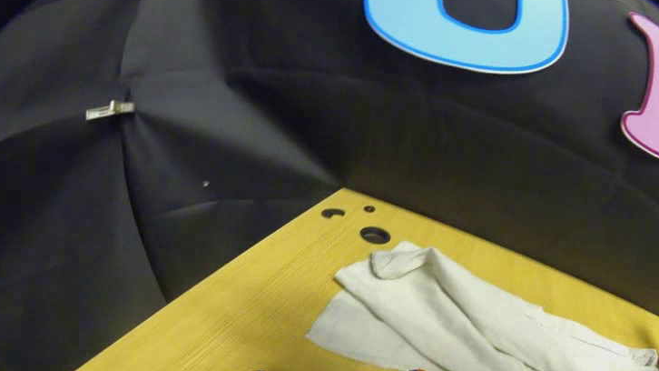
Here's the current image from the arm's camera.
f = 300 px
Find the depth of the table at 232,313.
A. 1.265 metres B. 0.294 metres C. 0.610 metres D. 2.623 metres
B
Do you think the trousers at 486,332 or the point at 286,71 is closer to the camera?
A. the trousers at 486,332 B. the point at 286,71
A
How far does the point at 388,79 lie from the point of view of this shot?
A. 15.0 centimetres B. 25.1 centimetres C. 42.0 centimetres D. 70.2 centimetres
C
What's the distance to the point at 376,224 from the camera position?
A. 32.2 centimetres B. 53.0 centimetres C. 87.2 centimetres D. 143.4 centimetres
B
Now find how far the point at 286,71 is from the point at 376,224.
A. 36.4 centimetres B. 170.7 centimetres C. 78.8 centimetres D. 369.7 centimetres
A
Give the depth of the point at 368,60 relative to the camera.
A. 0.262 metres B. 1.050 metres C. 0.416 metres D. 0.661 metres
C
